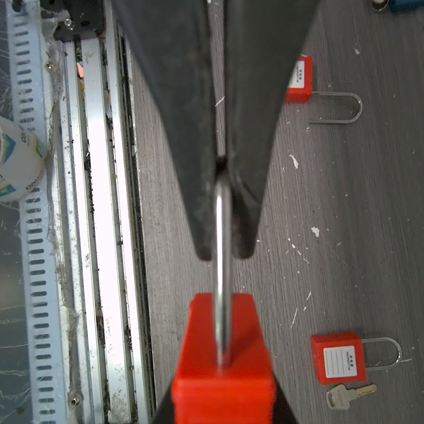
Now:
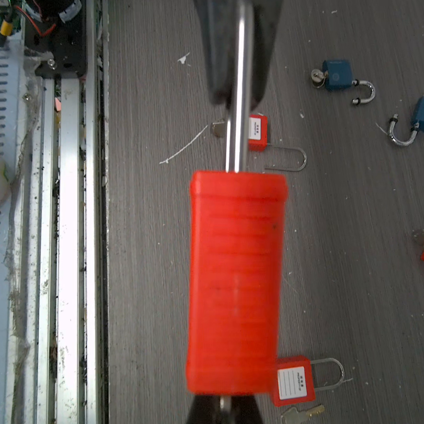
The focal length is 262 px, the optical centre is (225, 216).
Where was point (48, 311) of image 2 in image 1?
[91, 283]
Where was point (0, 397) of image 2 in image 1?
[58, 359]
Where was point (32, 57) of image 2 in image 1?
[49, 19]
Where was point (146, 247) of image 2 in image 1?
[180, 218]
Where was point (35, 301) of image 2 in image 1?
[79, 274]
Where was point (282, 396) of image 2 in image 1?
[329, 374]
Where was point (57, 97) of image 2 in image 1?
[79, 61]
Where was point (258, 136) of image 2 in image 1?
[301, 84]
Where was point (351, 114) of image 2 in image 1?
out of view
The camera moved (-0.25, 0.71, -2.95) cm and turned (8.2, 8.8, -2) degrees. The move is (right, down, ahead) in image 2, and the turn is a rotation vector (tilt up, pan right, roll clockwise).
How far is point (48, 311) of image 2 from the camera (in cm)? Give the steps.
In image 1: (91, 283)
Lens distortion: small, but non-square pixels can throw off triangulation
Estimated depth ≈ 28.5 cm
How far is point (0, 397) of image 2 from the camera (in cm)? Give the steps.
In image 1: (58, 359)
Lens distortion: small, but non-square pixels can throw off triangulation
Estimated depth ≈ 26.3 cm
